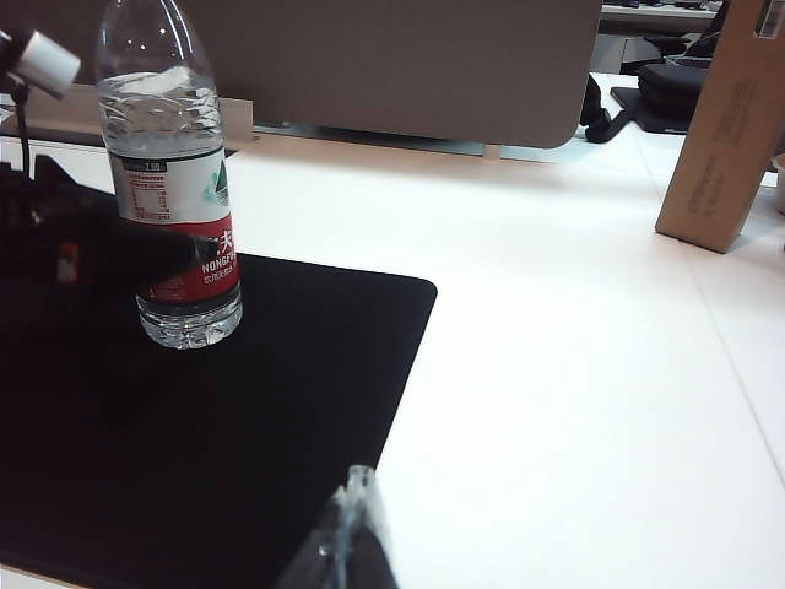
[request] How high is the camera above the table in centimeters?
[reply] 22.4cm
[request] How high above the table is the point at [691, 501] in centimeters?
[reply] 0.0cm
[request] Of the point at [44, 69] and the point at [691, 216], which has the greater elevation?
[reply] the point at [44, 69]
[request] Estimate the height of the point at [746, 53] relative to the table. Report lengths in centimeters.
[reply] 17.3cm
